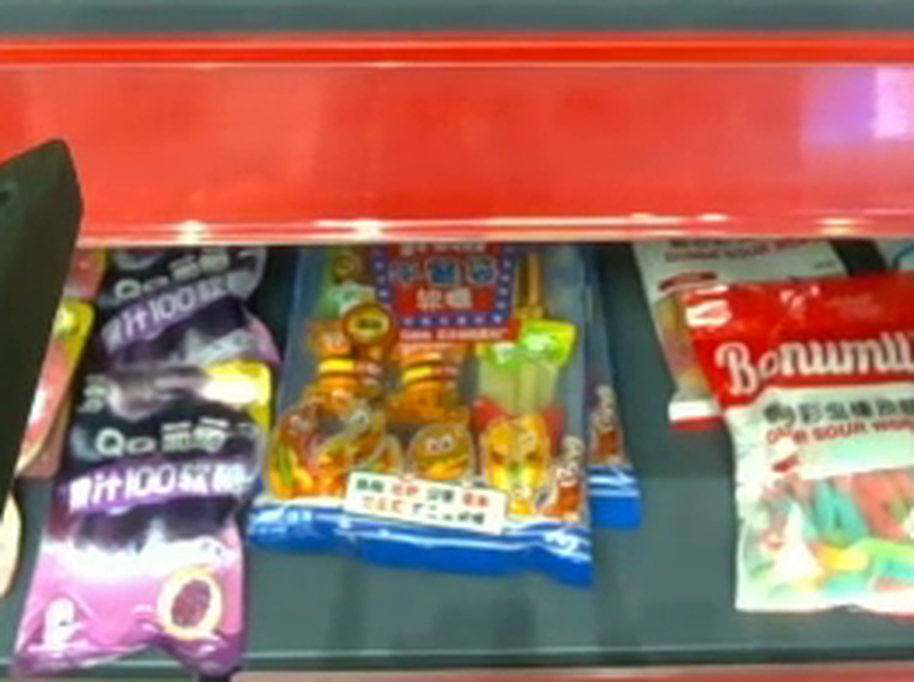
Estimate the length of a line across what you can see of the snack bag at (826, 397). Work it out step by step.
Actual size ≈ 16.8 cm
Edges: (806, 280), (863, 607)
Apparent size = √((863 − 806)² + (607 − 280)²) = 332 px
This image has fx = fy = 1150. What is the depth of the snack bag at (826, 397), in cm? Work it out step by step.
Distance from the camera = focal length × actual size ÷ apparent size = 1150 × 16.8 ÷ 332 = 58.2 cm
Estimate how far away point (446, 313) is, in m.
0.58
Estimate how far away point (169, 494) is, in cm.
54.8
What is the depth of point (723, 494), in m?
0.56
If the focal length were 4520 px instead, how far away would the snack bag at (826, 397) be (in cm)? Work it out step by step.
Distance from the camera = focal length × actual size ÷ apparent size = 4520 × 16.8 ÷ 332 = 228.7 cm
